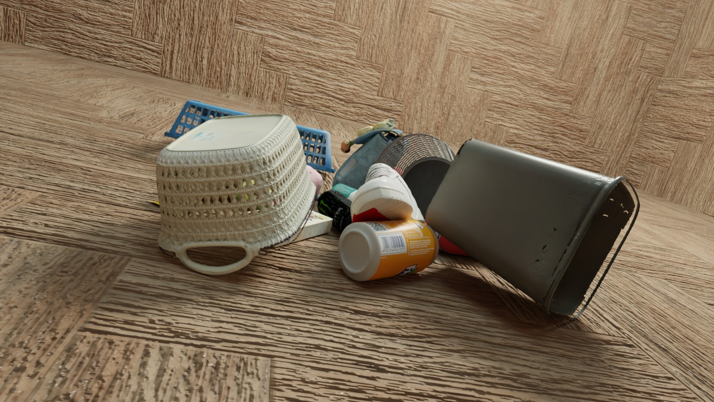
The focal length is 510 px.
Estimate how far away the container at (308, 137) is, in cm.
117.9
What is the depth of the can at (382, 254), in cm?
72.2
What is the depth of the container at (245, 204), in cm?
68.1
